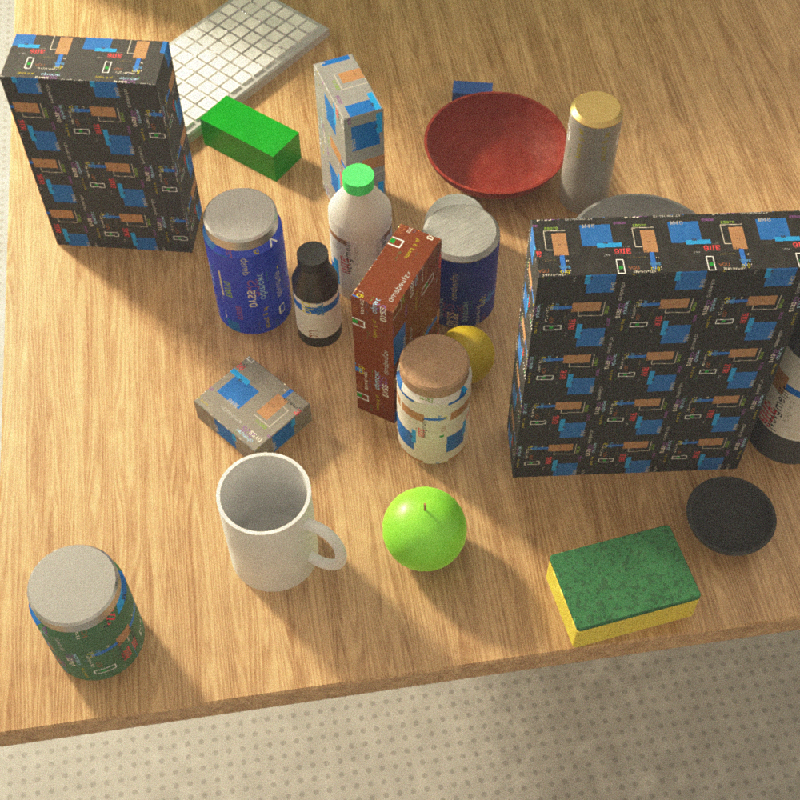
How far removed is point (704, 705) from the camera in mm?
1770

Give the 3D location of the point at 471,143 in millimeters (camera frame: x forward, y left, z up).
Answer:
(1425, -80, 288)

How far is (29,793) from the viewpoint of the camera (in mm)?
1708

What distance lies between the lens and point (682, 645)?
1115mm

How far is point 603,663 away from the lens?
5.924 feet

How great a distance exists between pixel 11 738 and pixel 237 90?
767mm

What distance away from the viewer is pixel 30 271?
1.330m

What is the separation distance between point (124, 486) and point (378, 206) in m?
0.357

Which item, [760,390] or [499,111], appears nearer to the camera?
[760,390]

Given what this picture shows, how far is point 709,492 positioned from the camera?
3.804 ft

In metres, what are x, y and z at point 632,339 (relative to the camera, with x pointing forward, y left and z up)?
(1.013, -0.185, 0.048)

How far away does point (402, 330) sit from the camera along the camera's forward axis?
3.675 ft

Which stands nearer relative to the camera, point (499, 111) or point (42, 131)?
point (42, 131)

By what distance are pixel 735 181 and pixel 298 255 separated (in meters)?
0.520

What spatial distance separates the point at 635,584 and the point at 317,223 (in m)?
0.534

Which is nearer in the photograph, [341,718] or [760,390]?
[760,390]

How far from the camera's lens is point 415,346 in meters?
1.117
